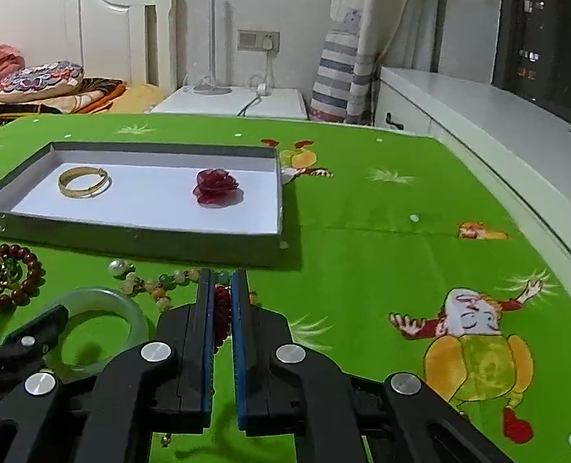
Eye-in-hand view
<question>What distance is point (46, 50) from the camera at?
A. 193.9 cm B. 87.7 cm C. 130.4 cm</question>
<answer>C</answer>
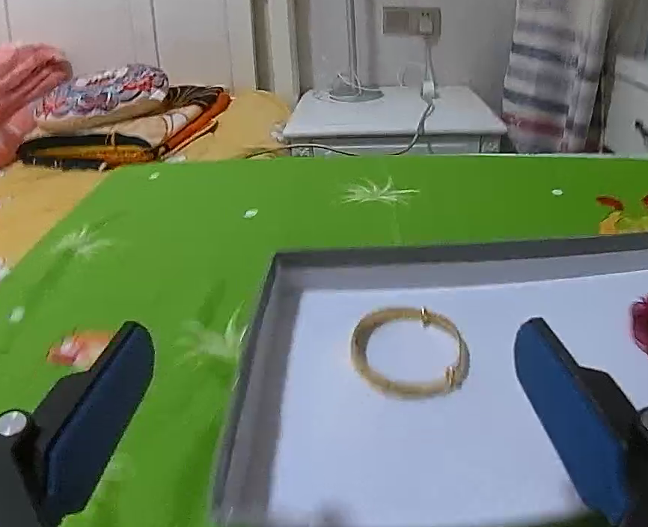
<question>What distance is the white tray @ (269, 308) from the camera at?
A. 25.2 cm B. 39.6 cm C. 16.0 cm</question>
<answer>A</answer>
